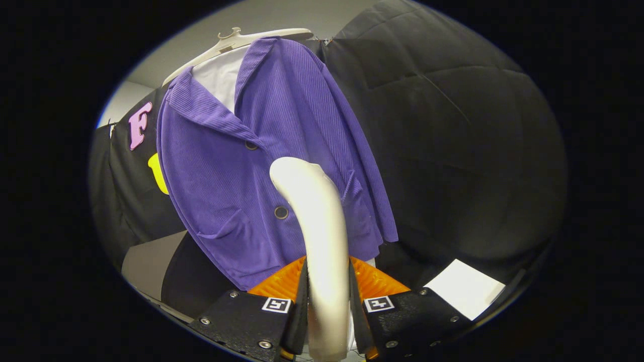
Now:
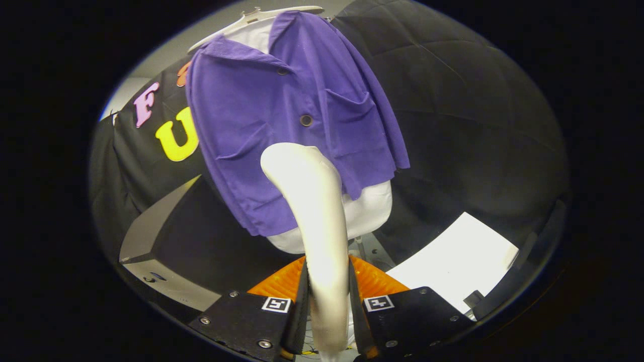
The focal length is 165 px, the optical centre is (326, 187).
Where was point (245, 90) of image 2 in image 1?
[214, 166]
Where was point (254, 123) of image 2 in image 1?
[228, 206]
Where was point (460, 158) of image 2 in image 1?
[456, 209]
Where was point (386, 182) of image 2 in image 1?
[372, 259]
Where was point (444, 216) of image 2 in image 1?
[434, 265]
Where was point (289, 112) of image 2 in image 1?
[261, 204]
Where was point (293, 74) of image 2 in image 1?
[263, 150]
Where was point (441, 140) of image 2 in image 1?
[438, 190]
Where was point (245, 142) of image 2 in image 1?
[222, 226]
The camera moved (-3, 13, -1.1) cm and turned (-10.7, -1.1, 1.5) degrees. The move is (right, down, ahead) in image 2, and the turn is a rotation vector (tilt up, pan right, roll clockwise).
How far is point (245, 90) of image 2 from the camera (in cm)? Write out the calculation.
Match in image 1: (214, 166)
Lens distortion: too large to triangulate
Depth by eye ≈ 22.6 cm
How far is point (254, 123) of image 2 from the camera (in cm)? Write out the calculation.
Match in image 1: (228, 206)
Lens distortion: too large to triangulate
Depth by eye ≈ 26.0 cm
